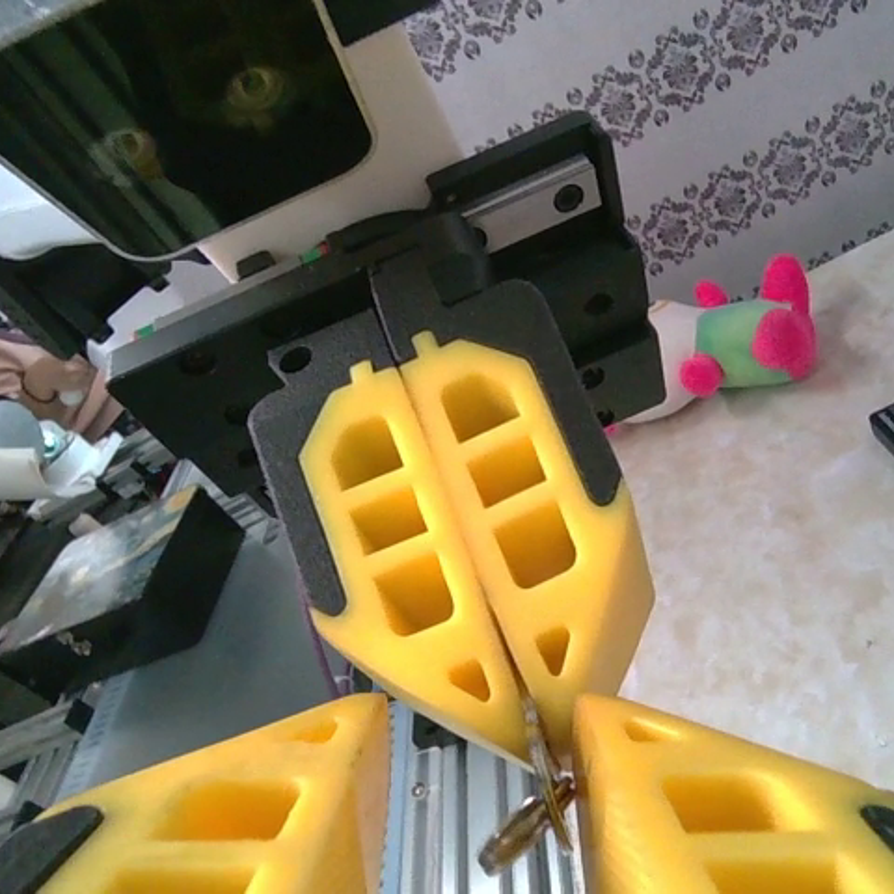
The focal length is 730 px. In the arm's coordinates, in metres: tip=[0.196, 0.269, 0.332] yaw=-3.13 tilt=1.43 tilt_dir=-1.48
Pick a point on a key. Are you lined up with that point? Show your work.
Key: pixel (537, 811)
Spot straight below the gripper: (505, 740)
Offset right in the picture: about 0.004 m
Offset up in the picture: about -0.010 m
Picture right, in the arm's axes = (cos(yaw), sin(yaw)) = (cos(-3.13), sin(-3.13)) = (-1.000, -0.012)
Picture up, in the arm's axes = (-sin(yaw), cos(yaw)) = (0.012, -1.000)
Move = offset right * picture right + offset up * picture up = 0.004 * (-1.000, -0.012) + (-0.010) * (0.012, -1.000) = (-0.004, 0.010) m
Goal = tip + move = (0.196, 0.269) + (-0.004, 0.010) = (0.192, 0.279) m
Distance to move = sqrt((-0.004)^2 + 0.010^2) = 0.011 m
Lined up (within 0.02 m)? 0.011 < 0.02, so yes
